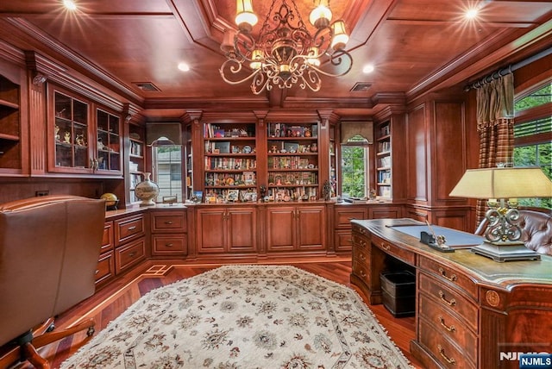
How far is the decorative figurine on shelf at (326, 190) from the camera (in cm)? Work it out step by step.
Endpoints: (326, 179), (326, 200)
Real size: about 36.8 cm
Size in pixels = 200 - 179 = 21 px
Focal length: about 240 px
Distance = focal length * real size / size in pixels = 240 * 36.8 / 21 = 420.6 cm
